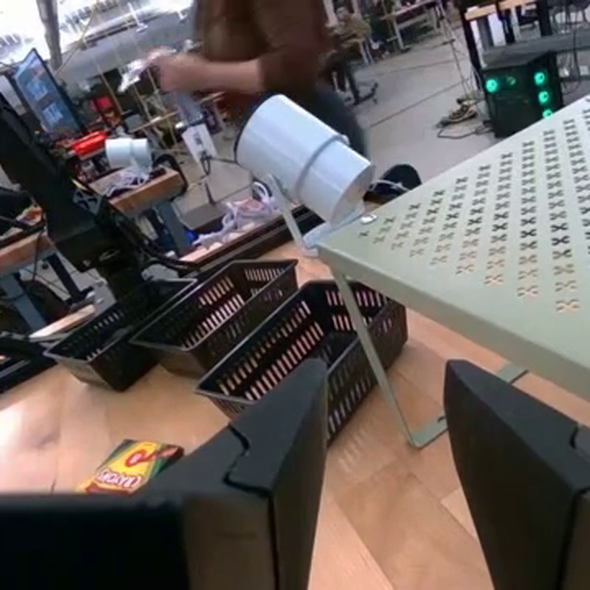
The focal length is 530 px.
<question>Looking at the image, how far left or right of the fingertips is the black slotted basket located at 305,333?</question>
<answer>Left: 4.4 centimeters</answer>
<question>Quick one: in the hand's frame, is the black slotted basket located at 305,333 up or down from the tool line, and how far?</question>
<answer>Down: 14.5 centimeters</answer>
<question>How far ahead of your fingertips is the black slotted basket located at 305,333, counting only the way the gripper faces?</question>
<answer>34.1 centimeters</answer>
